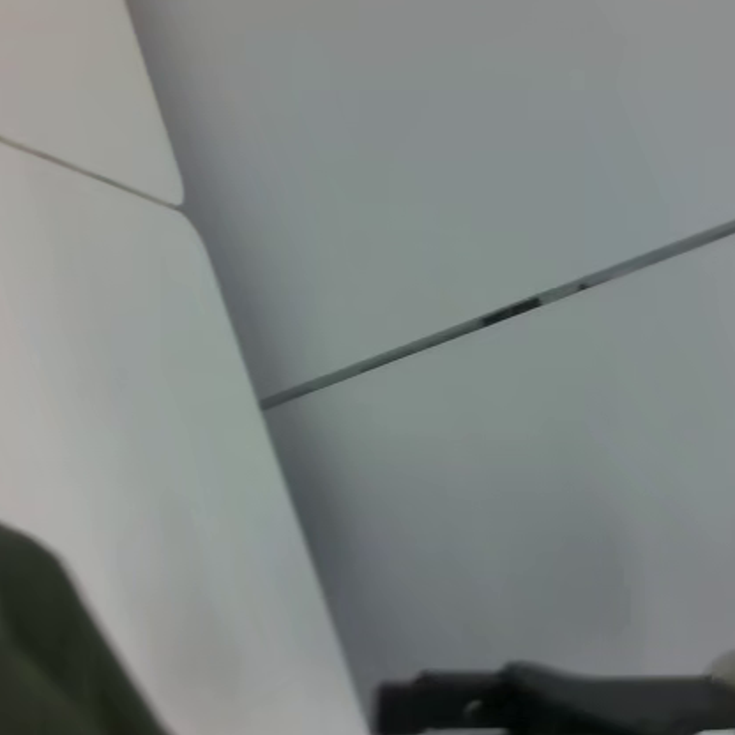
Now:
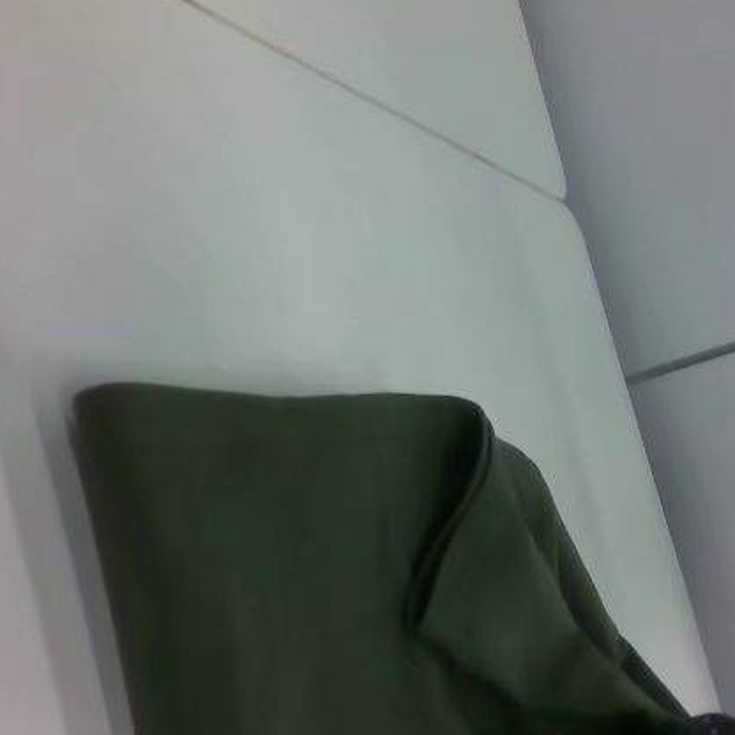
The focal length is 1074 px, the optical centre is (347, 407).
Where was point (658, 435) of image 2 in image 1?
[301, 463]
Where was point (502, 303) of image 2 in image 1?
[86, 334]
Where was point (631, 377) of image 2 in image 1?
[267, 400]
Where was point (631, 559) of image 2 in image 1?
[266, 612]
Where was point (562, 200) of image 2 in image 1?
[177, 207]
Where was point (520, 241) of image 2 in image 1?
[115, 257]
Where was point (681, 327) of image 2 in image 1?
[317, 345]
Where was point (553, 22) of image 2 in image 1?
[159, 2]
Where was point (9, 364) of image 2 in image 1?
out of view
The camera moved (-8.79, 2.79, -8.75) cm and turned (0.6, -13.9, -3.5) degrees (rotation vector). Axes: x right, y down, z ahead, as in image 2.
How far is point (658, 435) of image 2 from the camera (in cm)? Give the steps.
Same point in image 1: (301, 463)
Lens distortion: small
Corrected for the turn = (301, 463) rotated by (-0.6, 13.9, 3.5) degrees = (561, 481)
Shift in x = 561 - 658 = -97 px
Pixels from centre = 561 - 347 = 214 px
Depth = (focal length * move right - pixels from centre * move ahead) / shift = (1074 * (-8.79) - 214 * (-8.75)) / (-97) = (-9440.46 - (-1872.5)) / (-97) = -7567.96 / (-97) = 78.0 cm
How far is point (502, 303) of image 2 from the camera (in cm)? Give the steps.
Same point in image 1: (86, 334)
Lens distortion: small
Corrected for the turn = (86, 334) rotated by (-0.6, 13.9, 3.5) degrees = (356, 340)
Shift in x = 356 - 502 = -146 px
Pixels from centre = 356 - 347 = 9 px
Depth = (focal length * move right - pixels from centre * move ahead) / shift = (1074 * (-8.79) - 9 * (-8.75)) / (-146) = (-9440.46 - (-78.75)) / (-146) = -9361.71 / (-146) = 64.1 cm
